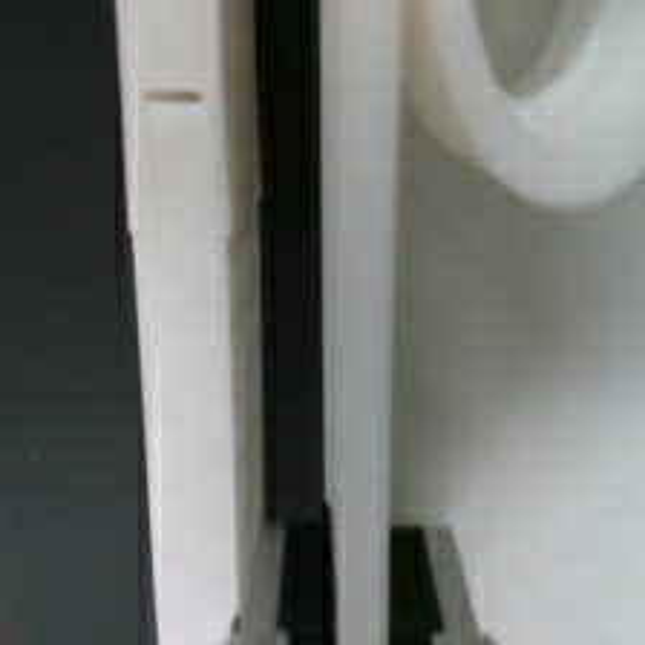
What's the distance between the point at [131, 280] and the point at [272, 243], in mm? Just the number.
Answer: 40
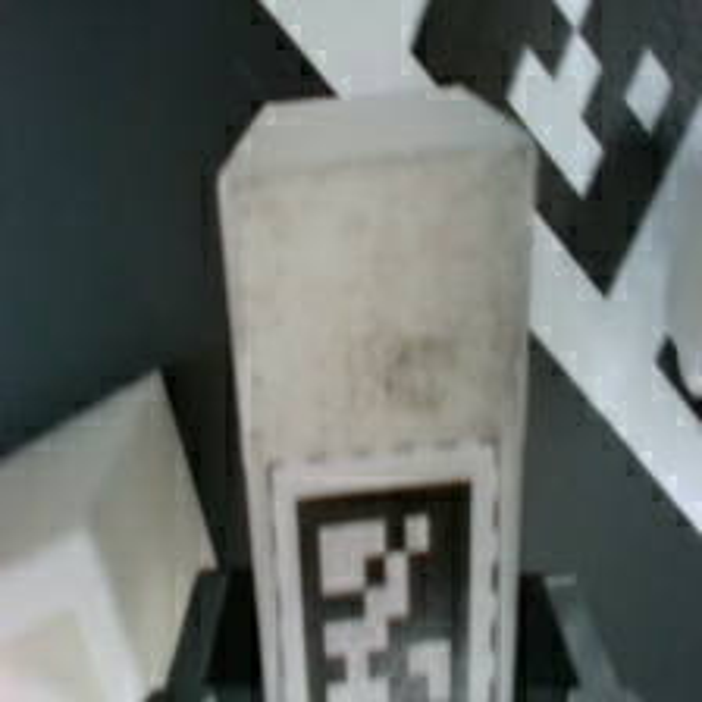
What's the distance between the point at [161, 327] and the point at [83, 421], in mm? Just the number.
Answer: 21
